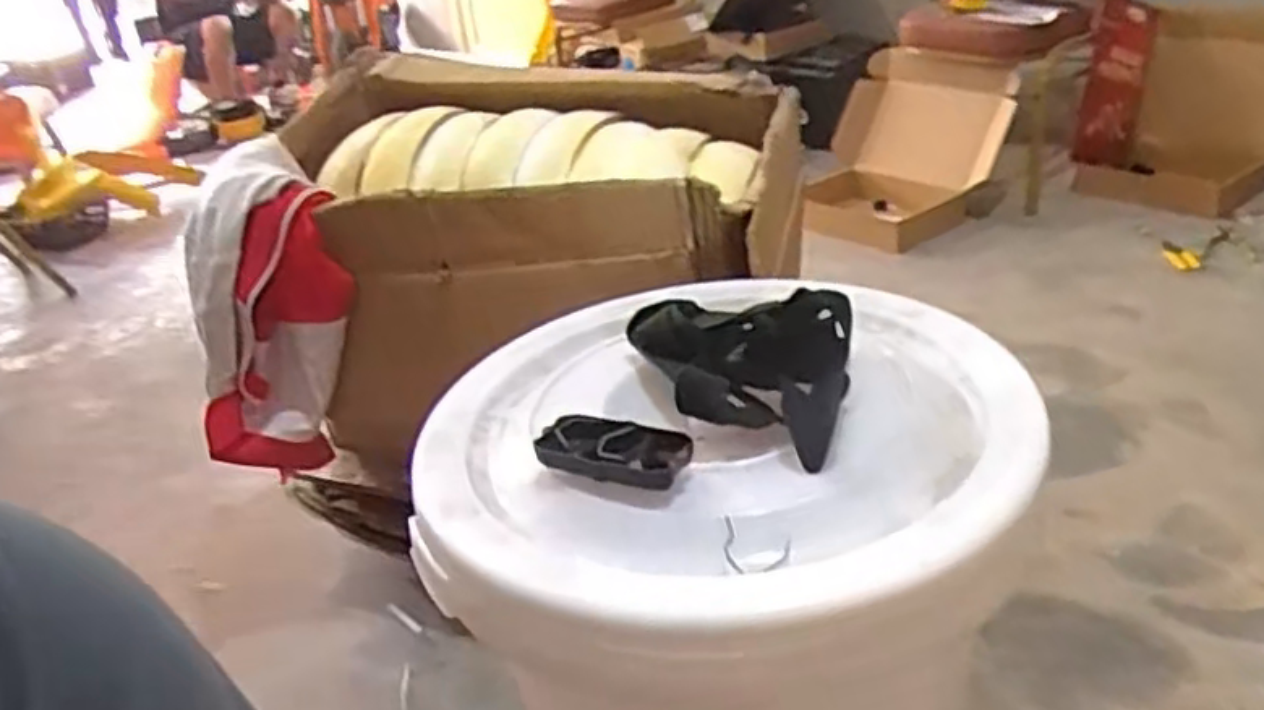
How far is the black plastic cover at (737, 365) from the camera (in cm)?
76.7
